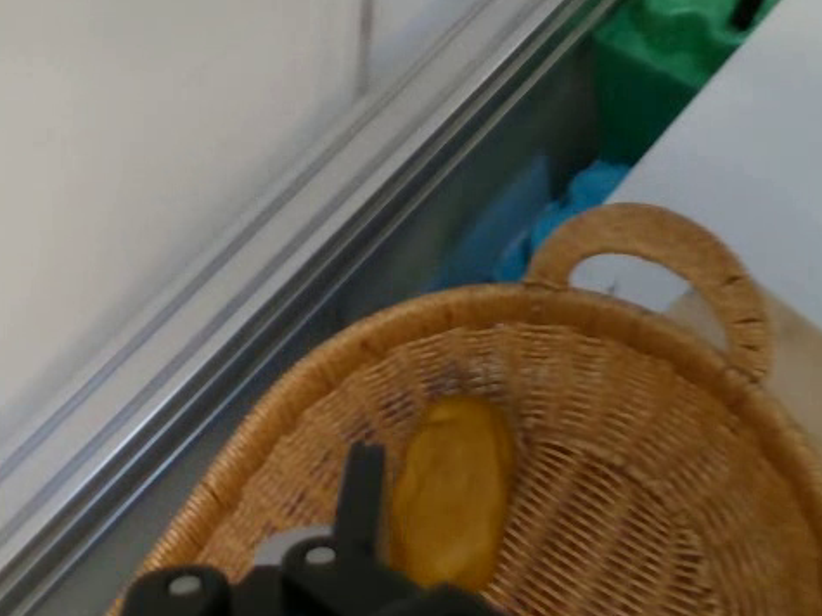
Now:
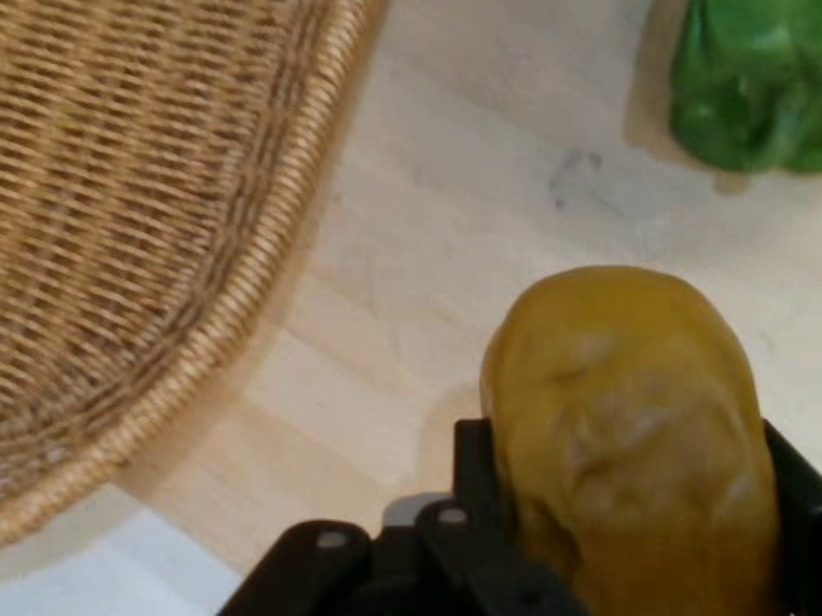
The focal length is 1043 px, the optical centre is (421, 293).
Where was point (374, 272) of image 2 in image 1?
out of view
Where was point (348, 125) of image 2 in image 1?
out of view
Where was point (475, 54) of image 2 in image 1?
out of view
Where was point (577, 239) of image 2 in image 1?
out of view
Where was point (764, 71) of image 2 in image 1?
out of view
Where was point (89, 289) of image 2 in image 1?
out of view
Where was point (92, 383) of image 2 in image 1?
out of view
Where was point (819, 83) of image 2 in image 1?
out of view
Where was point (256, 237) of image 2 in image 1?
out of view
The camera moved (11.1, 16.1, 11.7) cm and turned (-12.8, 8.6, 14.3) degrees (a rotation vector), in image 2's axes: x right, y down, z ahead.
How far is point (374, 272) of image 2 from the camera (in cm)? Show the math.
Same point in image 1: out of view, so can't triangulate
Depth by eye ≈ 33.3 cm
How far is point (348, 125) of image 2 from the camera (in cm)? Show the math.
Same point in image 1: out of view, so can't triangulate
Depth by eye ≈ 34.8 cm
